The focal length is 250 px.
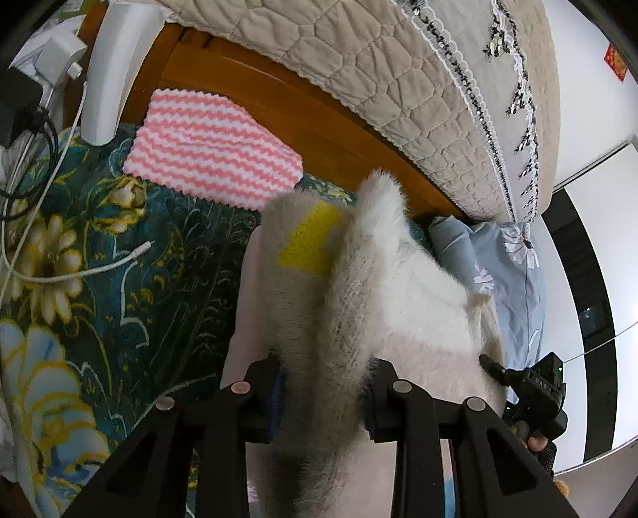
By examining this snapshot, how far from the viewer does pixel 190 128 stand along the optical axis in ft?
0.714

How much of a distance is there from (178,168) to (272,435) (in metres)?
0.237

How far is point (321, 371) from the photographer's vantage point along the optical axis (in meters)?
0.086

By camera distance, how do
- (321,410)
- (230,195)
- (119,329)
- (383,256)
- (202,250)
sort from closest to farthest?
(321,410) → (383,256) → (119,329) → (202,250) → (230,195)

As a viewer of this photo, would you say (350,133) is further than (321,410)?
Yes

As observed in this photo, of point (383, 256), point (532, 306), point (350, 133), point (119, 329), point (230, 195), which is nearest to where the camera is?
point (383, 256)

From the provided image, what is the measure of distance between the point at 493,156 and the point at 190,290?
56.8cm

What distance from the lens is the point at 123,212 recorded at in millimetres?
158

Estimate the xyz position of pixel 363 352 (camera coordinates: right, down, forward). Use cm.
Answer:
(1.6, 3.4, 8.7)

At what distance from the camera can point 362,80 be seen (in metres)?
0.236

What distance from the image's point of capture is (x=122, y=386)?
114mm

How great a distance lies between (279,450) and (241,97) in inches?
12.43

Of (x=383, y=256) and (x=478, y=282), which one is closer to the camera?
(x=383, y=256)

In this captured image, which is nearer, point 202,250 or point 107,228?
point 107,228

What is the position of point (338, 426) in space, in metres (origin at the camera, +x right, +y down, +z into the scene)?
(0.007, 0.060, 0.076)

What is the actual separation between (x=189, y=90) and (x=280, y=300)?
262 millimetres

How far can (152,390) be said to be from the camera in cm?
12.9

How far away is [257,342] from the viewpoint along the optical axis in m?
0.105

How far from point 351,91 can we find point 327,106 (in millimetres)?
38

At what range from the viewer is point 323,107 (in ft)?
0.909

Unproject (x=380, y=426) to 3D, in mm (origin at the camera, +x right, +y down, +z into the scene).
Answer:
(20, 52, 65)

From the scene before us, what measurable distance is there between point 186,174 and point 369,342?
0.224 m

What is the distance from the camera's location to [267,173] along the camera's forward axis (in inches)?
10.98
